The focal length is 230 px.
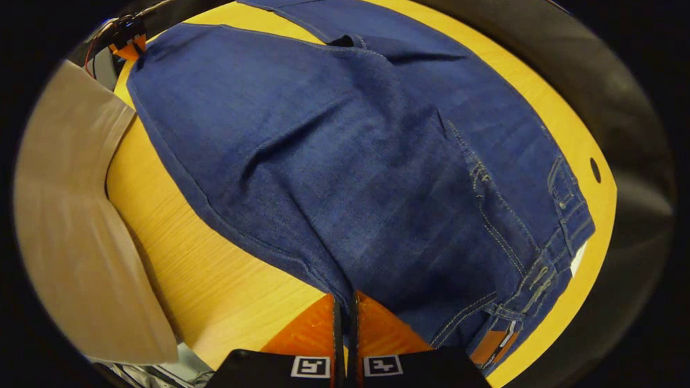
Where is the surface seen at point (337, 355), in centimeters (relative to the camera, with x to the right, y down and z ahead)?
(-0.3, 7.7, 7.0)

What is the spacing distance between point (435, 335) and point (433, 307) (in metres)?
0.033

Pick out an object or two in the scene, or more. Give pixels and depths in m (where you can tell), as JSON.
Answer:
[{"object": "waistband", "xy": [557, 240]}, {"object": "jeans", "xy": [344, 157], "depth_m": 0.179}]

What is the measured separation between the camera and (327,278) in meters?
0.150

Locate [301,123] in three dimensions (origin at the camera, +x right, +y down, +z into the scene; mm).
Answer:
(-36, -68, 177)

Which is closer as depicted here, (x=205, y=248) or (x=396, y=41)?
(x=205, y=248)

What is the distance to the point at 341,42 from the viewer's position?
8.43 inches

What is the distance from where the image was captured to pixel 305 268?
15.5 centimetres

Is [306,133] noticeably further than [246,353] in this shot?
Yes

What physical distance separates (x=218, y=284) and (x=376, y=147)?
0.195 m

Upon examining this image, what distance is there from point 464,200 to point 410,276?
9.2 cm

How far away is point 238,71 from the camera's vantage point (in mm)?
189

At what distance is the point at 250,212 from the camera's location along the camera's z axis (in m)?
0.163

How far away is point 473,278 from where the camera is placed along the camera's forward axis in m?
0.165

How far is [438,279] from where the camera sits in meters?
0.163

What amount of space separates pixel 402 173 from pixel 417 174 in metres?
0.014

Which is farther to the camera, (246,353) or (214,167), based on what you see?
(214,167)

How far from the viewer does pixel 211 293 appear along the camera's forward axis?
0.518 feet
